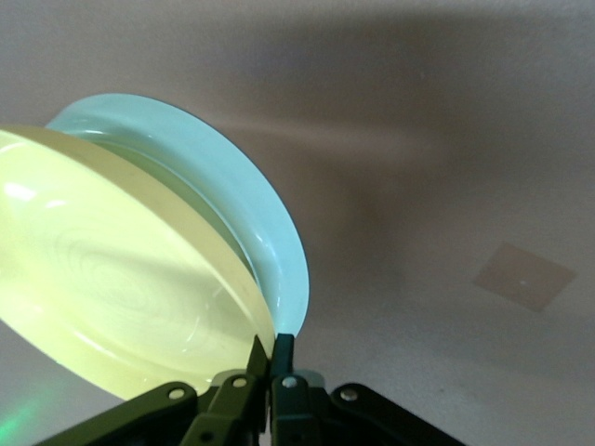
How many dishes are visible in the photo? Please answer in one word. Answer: Two
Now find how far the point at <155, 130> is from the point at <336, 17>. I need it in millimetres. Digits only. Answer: 84
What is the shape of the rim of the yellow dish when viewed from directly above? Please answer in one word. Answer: Round
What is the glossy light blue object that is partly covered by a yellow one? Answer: A light blue plate
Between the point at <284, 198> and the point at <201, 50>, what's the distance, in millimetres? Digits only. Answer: 69
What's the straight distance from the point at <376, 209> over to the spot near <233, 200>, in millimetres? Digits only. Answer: 59
